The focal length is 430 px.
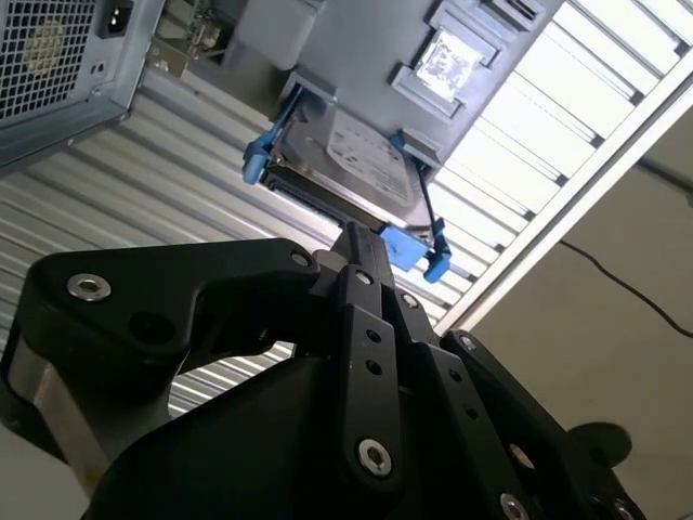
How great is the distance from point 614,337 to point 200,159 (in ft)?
5.22

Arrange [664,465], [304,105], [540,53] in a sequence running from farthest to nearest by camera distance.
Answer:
[664,465] → [540,53] → [304,105]

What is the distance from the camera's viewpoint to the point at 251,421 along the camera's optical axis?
2.63 inches

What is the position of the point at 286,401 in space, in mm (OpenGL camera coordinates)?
(-10, -25, -74)

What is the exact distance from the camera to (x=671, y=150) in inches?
22.80

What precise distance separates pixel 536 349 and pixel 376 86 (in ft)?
4.73

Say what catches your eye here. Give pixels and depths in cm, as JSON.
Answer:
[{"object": "grey holder", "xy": [357, 54], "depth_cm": 31.0}, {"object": "hard drive", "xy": [353, 163], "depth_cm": 24.8}]

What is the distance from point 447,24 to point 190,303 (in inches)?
11.44

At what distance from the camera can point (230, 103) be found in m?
0.34

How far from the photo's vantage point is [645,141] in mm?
345

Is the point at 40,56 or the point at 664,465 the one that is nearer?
the point at 40,56

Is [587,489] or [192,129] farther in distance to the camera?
[192,129]

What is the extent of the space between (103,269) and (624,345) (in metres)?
1.79

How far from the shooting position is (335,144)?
0.26 metres

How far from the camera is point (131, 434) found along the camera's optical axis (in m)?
0.07

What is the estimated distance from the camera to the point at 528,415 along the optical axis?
93 millimetres

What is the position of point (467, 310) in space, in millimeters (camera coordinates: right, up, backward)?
(126, -53, -445)

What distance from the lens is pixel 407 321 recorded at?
11.2 centimetres
